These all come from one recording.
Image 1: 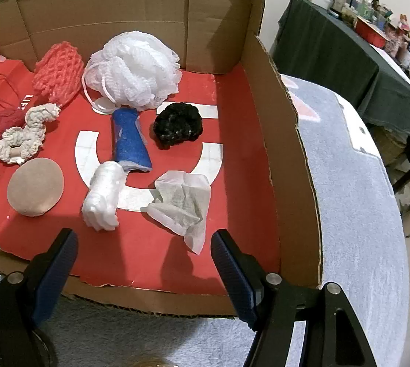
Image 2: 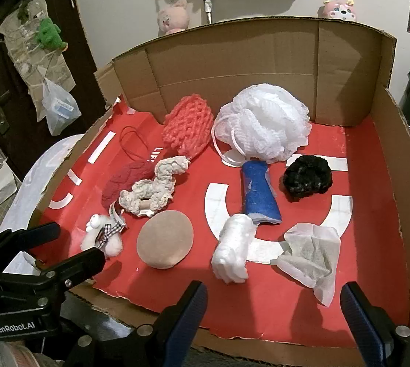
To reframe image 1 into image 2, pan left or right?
Left
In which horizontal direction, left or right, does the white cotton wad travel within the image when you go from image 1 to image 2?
Right
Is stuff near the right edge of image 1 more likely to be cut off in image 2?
Yes
